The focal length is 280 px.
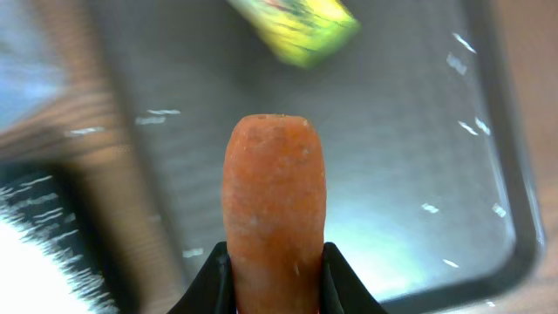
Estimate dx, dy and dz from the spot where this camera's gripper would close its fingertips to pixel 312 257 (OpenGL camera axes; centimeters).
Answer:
(1.0, 0.5, 1.5)

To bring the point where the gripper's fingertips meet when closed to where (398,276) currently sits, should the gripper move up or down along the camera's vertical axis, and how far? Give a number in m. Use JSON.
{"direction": "down", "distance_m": 0.070}

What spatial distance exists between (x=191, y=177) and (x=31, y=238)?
0.553 ft

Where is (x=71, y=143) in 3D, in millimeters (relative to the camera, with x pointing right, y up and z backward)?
(-189, 13, -252)

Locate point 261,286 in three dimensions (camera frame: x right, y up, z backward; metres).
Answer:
(-0.005, -0.035, -0.076)

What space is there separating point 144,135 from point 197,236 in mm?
101

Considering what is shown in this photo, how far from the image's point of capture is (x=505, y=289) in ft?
0.787

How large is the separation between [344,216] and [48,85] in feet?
0.931

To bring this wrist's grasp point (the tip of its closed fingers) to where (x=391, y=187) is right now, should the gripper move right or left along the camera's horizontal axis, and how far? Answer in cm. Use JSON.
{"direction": "right", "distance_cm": 9.2}

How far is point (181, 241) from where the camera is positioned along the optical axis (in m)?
0.254

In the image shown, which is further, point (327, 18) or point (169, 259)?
point (169, 259)

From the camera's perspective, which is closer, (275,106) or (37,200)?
(275,106)

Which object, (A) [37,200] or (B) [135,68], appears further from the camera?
(A) [37,200]

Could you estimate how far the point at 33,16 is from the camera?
0.241 metres

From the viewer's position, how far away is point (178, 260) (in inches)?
10.10

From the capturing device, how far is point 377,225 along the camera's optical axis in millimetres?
241

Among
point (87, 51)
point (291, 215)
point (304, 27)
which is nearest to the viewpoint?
point (291, 215)

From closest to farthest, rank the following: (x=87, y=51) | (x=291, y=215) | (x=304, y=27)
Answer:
(x=291, y=215)
(x=304, y=27)
(x=87, y=51)

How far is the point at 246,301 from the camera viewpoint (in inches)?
3.10

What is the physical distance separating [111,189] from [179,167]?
0.224 ft

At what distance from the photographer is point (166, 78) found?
0.238 m

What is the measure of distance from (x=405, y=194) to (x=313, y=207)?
18.2 cm

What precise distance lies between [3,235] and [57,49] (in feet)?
0.601

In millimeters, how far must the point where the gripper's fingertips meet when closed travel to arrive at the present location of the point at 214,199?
163

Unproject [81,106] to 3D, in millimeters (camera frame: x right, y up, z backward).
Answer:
(-177, 45, -248)

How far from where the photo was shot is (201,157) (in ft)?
0.802

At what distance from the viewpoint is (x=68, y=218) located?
0.851ft
